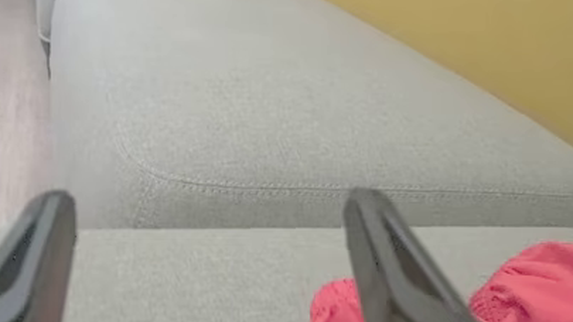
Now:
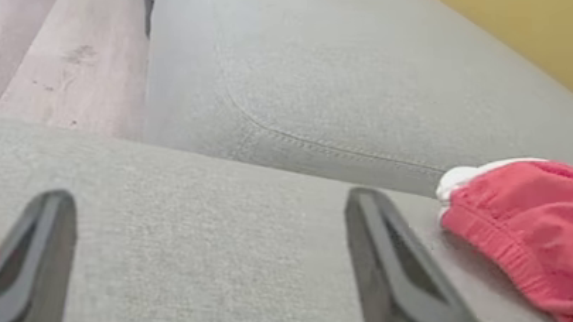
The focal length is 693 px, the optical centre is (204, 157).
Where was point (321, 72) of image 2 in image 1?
[214, 109]
